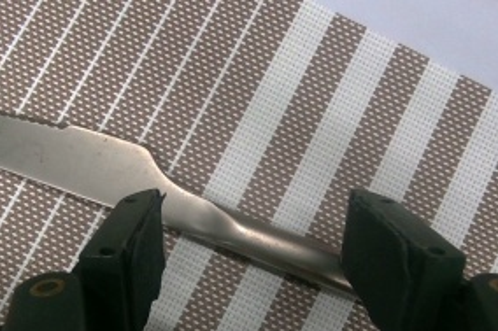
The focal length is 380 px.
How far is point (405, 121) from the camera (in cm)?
12.1
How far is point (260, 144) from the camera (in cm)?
11.9
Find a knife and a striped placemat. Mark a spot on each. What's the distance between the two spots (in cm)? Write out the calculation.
Knife: at (71, 161), depth ≈ 11.6 cm
Striped placemat: at (395, 112), depth ≈ 12.1 cm
Gap in the image plane ≈ 10.3 cm
Depth gap = 12.1 − 11.6 = 0.5 cm
Total distance = √(gap in the image plane² + depth gap²) = √(10.3² + 0.5²) = 10.3 cm
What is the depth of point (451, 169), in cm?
12.0
